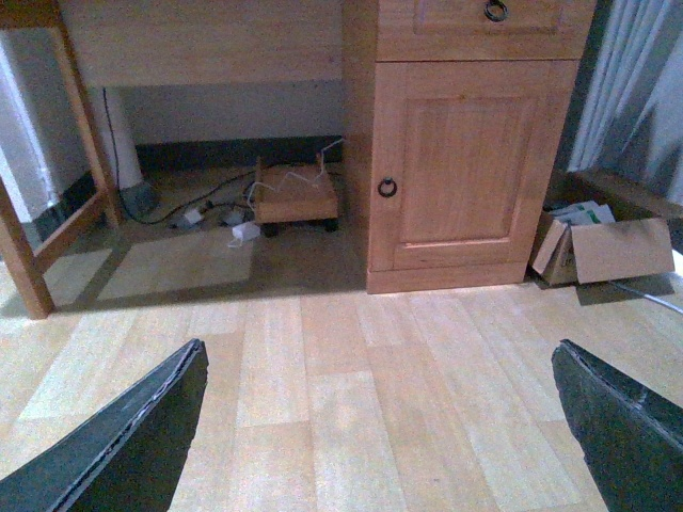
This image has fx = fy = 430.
Tell me the distance from the viewpoint to the cabinet door @ (470, 160). Report lengths in millimetres.
=> From the lens, the cabinet door @ (470, 160) is about 926mm away.
Okay, pixel (164, 305) versus pixel (107, 245): which one's closer to the camera?
=> The nearer to the camera, of pixel (164, 305) and pixel (107, 245), is pixel (164, 305).
For this image, determine the depth of pixel (580, 213). Report lengths in millimetres.
=> From the viewpoint of this photo, pixel (580, 213) is 1043mm away.
For this image, determine the depth of pixel (416, 355). Report lengths in millimetres.
=> The picture puts pixel (416, 355) at a depth of 876mm.
camera to pixel (365, 280) distance pls
Report lengths in millimetres.
=> Pixel (365, 280) sits 1114mm from the camera.
Depth reading at pixel (525, 318) in millimetres?
=> The estimated depth of pixel (525, 318) from the camera is 968mm.
So how far away from us is pixel (418, 250) in this picture in millimetres?
=> The depth of pixel (418, 250) is 1025mm.
